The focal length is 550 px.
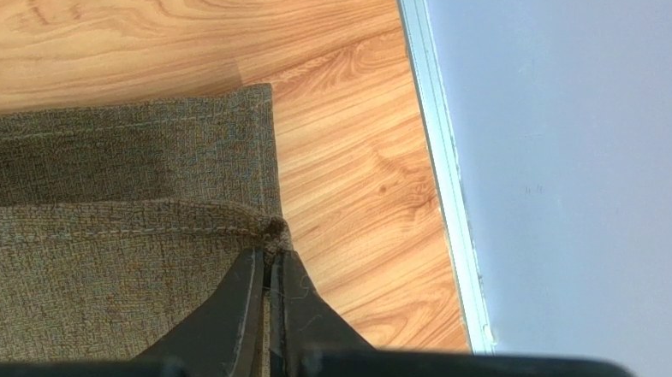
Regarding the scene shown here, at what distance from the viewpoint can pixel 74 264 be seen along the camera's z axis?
0.173m

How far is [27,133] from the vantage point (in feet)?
0.569

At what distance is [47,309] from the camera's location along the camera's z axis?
171 millimetres

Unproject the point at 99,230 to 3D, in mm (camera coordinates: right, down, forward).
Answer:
(-79, 14, 175)

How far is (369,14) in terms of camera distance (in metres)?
0.266

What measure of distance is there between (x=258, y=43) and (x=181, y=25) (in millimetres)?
34

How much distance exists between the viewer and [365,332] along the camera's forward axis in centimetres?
27.5

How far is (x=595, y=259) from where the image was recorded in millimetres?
322

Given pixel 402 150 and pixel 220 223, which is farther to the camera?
pixel 402 150

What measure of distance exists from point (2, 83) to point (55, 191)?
1.56 inches

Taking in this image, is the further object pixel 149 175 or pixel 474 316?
pixel 474 316

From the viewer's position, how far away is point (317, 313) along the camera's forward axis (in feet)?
0.319

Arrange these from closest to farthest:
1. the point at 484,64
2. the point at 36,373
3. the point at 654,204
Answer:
the point at 36,373 < the point at 654,204 < the point at 484,64

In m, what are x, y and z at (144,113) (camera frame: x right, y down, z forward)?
(-0.070, -0.028, 0.195)

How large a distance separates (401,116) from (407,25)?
46mm

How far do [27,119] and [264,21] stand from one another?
104mm

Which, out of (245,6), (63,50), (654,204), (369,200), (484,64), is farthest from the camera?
(484,64)

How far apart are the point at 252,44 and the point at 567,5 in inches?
6.42

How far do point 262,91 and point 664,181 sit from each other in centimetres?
20.2

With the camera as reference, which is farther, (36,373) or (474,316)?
(474,316)

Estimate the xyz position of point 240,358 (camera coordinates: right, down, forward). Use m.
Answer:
(-0.014, 0.024, 0.077)

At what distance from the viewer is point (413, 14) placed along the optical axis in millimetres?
284

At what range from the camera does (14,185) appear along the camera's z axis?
0.564 feet
